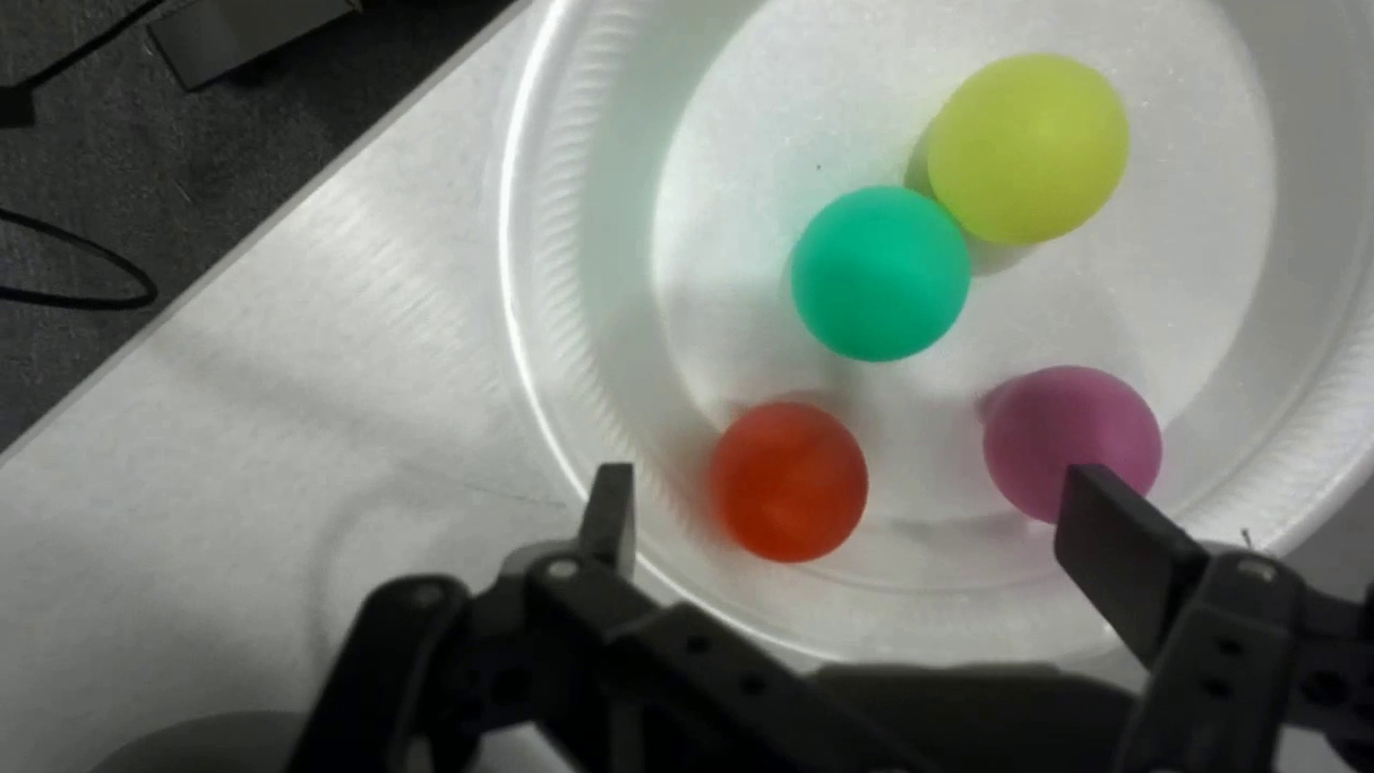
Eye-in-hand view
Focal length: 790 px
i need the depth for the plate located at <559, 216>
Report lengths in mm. approx. 178 mm
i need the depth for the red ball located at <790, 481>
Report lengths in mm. approx. 188 mm
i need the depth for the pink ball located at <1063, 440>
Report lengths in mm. approx. 180 mm
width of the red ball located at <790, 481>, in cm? approx. 4.0 cm
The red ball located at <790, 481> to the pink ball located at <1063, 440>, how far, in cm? approx. 6.3 cm
